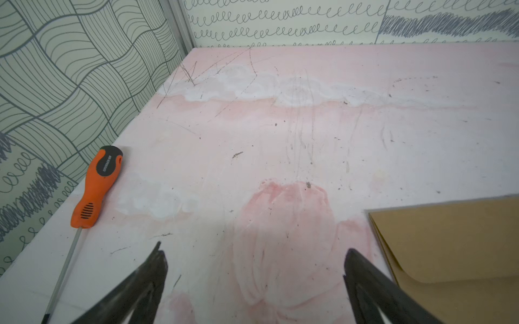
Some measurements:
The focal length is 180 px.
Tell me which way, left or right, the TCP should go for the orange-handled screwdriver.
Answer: Left.
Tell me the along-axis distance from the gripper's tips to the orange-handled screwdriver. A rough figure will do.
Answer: 10 centimetres.
